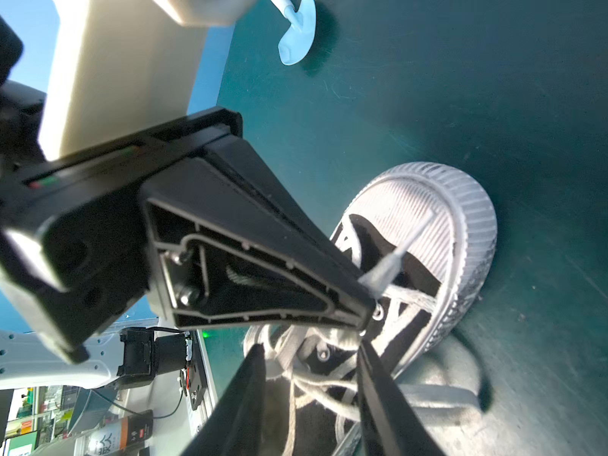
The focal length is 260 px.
depth of the spot at (45,368): 36 cm.
the spot at (175,183) depth from viewpoint: 8 cm.
range the spot at (142,398) to the spot at (208,303): 93 cm.
the spot at (100,326) distance to camera: 9 cm.
the spot at (46,16)/the spot at (142,398) closer to camera: The spot at (46,16).
